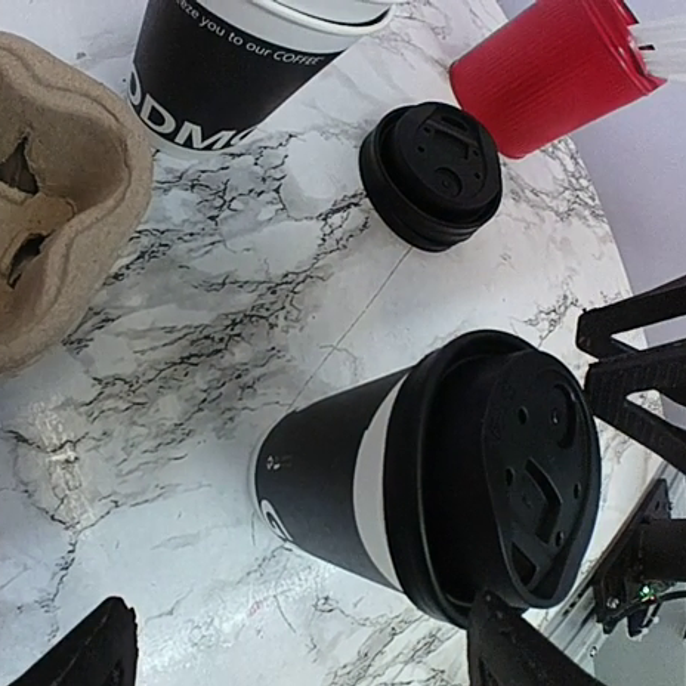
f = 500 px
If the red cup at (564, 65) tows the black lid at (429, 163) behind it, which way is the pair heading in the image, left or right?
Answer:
right
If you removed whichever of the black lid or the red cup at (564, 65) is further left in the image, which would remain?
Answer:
the red cup
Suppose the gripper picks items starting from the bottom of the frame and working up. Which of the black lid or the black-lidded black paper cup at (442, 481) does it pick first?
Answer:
the black-lidded black paper cup
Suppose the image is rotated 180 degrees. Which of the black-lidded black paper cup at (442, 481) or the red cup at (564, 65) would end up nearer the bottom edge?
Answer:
the red cup
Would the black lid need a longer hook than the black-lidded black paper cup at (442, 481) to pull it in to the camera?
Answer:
yes
